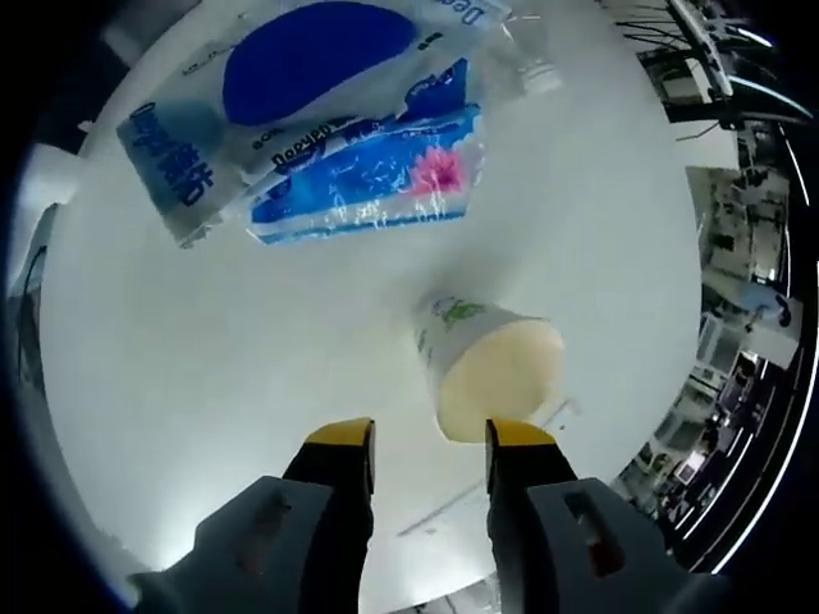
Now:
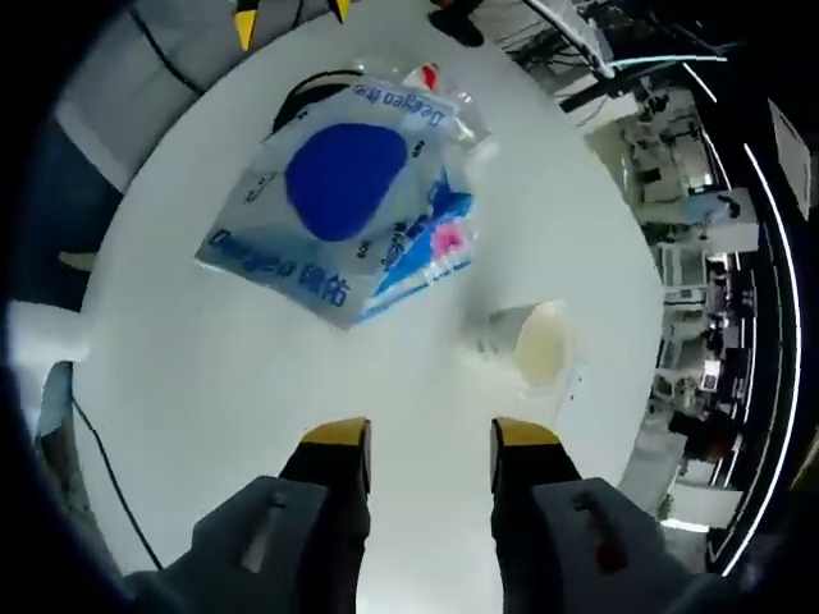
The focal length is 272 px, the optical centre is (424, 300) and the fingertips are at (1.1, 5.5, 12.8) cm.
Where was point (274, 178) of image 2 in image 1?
[226, 51]
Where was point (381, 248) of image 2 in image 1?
[289, 141]
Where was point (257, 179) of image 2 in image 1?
[209, 52]
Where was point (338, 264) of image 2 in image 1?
[217, 150]
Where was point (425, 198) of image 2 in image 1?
[403, 95]
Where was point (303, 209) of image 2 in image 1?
[231, 84]
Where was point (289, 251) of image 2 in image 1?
[188, 132]
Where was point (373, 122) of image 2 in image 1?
[382, 4]
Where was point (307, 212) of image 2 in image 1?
[233, 89]
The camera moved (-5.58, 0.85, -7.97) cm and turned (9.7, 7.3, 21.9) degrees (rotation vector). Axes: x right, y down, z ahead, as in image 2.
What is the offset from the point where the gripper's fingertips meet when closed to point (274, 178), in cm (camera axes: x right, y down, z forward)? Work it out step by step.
Same point in image 1: (226, 51)
Lens distortion: too large to triangulate
Depth by eye ≈ 14.6 cm
Right of the camera ≈ -9.9 cm
Down from the camera ≈ -8.0 cm
From the fingertips = (right, down, depth) - fingertips = (-9.9, -8.0, 14.6) - (1.1, 5.5, 12.8) = (-11.0, -13.5, 1.8) cm
Is that point where the fingertips would close? no
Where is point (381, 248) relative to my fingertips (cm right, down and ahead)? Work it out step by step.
Same point in image 1: (289, 141)
Lens distortion: too large to triangulate
Depth by eye ≈ 16.3 cm
Right of the camera = (x - centre x) · depth / focal length = (381 - 424) · 16.3 / 272 = -2.6 cm
Down from the camera = (y - centre y) · depth / focal length = (248 - 300) · 16.3 / 272 = -3.1 cm
From the fingertips = (right, down, depth) - fingertips = (-2.6, -3.1, 16.3) - (1.1, 5.5, 12.8) = (-3.7, -8.6, 3.5) cm
Is that point where the fingertips would close? no
